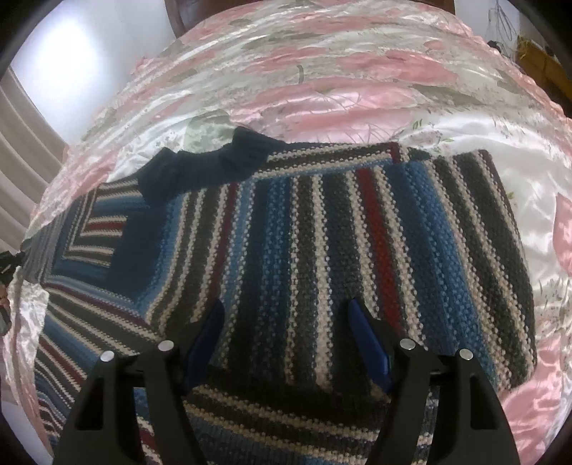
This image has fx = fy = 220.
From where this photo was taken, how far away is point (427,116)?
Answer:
16.4 centimeters, roughly.
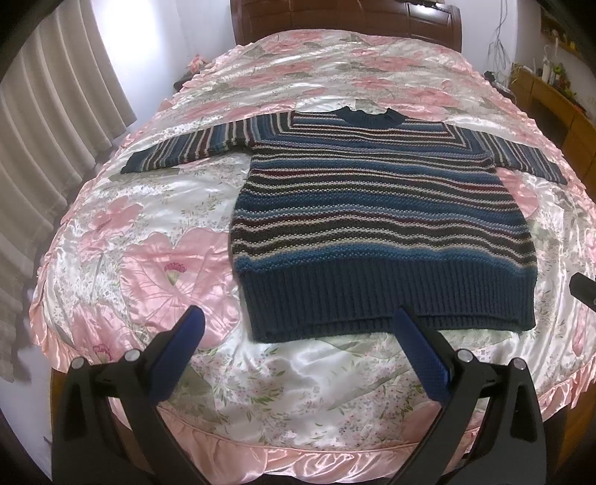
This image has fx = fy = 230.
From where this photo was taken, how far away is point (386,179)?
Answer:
35.4 centimeters, roughly.
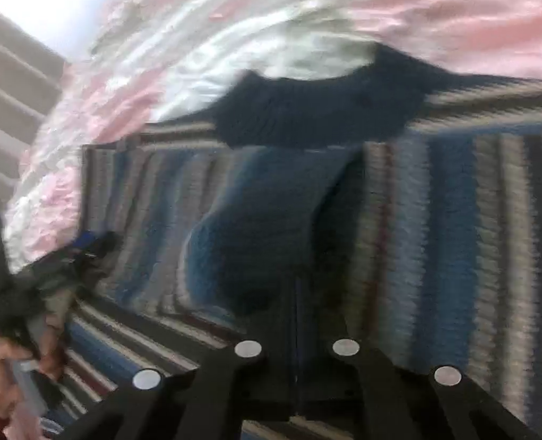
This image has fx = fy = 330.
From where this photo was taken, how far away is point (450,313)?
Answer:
12.9 centimeters, roughly.
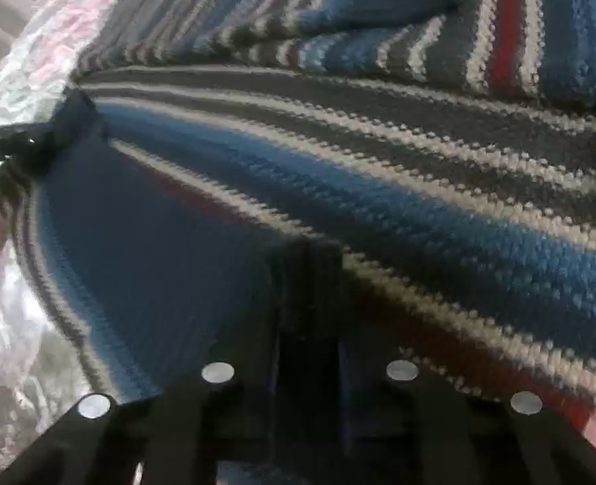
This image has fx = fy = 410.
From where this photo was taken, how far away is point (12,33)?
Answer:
94.5 centimeters, roughly.
